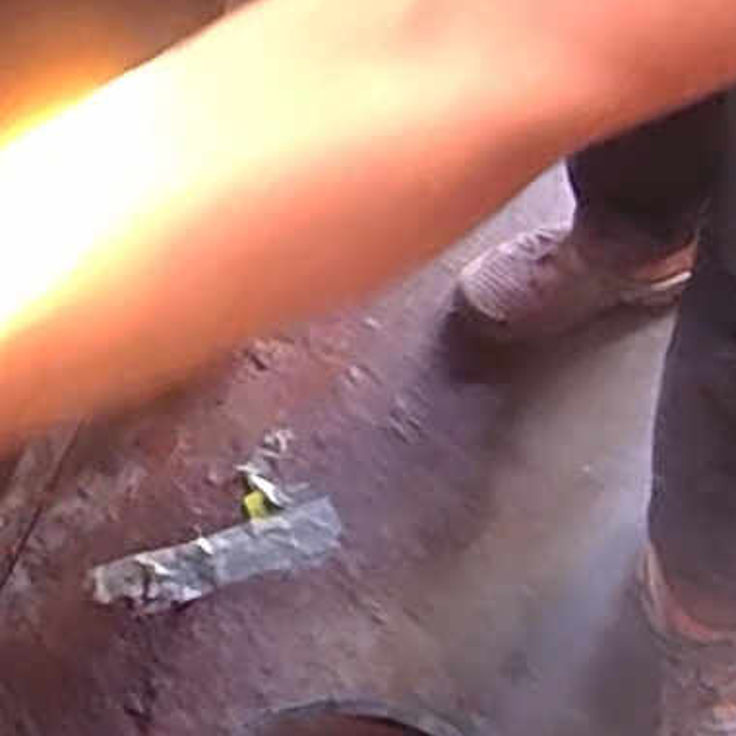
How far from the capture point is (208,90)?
0.976 feet

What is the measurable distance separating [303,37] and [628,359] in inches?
37.71

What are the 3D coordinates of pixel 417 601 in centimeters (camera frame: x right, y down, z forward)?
(4.8, 22.8, 110.5)

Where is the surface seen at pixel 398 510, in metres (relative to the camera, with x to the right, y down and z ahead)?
(0.030, 0.147, 1.167)

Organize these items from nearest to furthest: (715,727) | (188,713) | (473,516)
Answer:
(715,727) < (188,713) < (473,516)

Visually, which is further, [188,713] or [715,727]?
[188,713]

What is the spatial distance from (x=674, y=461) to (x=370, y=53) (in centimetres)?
66.0

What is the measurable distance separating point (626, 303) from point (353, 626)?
0.427 meters

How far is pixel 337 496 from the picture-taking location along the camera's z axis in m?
1.160

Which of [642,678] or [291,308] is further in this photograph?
[642,678]

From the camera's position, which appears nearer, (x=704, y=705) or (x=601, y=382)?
(x=704, y=705)

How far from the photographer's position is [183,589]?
1109mm

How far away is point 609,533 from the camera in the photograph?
1.114 meters

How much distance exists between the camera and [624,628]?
1.053 metres

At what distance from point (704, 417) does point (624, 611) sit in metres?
0.269

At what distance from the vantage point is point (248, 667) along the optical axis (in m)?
1.059

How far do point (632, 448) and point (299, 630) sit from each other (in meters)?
0.381

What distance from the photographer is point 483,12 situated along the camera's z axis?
0.945 feet

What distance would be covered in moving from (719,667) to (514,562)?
0.236 meters

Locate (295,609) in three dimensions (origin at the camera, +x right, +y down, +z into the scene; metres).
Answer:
(-0.070, 0.232, 1.083)

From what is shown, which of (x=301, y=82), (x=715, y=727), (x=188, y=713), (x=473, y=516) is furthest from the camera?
(x=473, y=516)

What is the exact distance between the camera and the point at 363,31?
0.974ft

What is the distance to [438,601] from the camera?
1113mm
